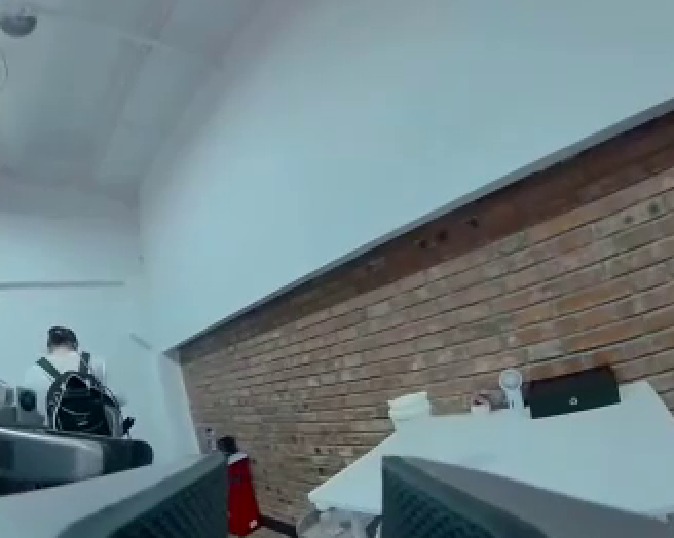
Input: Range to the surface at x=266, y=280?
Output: 1.46 meters
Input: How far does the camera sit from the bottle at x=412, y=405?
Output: 0.60 meters
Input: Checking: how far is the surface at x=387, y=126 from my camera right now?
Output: 1.08 meters
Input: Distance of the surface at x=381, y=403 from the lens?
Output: 1.20 meters
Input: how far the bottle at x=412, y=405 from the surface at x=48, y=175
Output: 3.31 meters
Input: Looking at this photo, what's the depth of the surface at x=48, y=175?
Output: 2.06 meters
